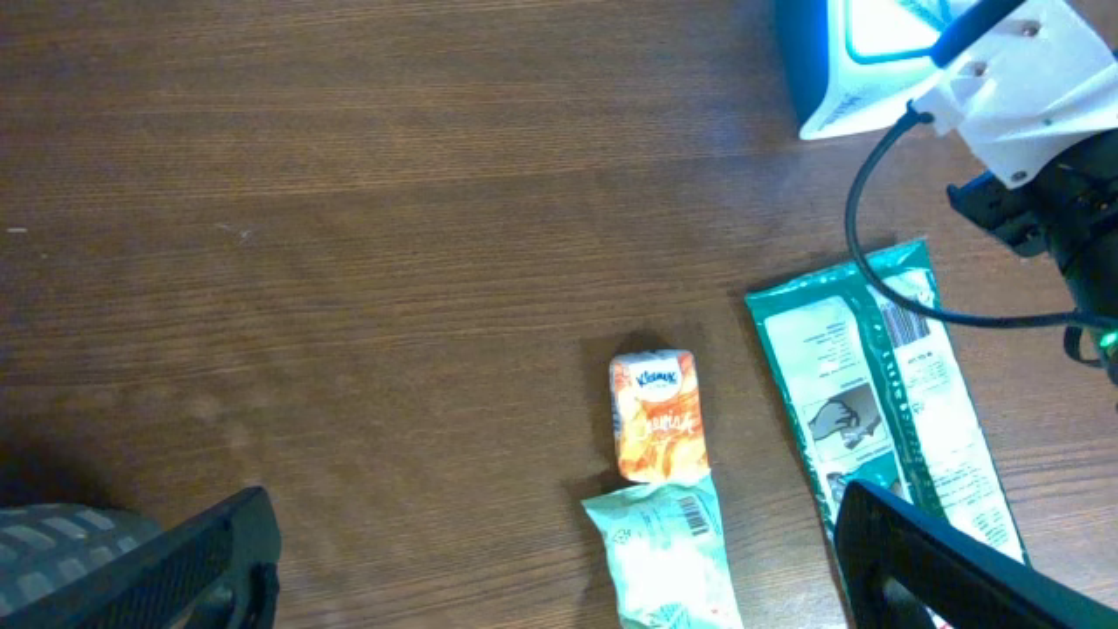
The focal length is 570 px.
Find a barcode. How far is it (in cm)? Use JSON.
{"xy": [692, 512], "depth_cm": 34.1}
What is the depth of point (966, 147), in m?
0.426
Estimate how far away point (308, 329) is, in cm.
35.0
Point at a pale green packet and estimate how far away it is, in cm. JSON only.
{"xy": [867, 374], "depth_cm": 37.7}
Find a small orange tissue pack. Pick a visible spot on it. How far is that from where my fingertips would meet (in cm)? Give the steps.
Where the fingertips would meet: at (554, 516), depth ≈ 9.5 cm
Small orange tissue pack: at (654, 378), depth ≈ 34.8 cm
Ahead = object depth - fingertip depth = 34.8 - 9.5 = 25.3 cm
Right of the fingertips ≈ 5.8 cm
Down from the fingertips ≈ 0.5 cm
Distance = sqrt(ahead^2 + right^2 + down^2) = sqrt(25.3^2 + 5.8^2 + 0.5^2) = 26.0 cm
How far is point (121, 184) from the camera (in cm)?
34.4
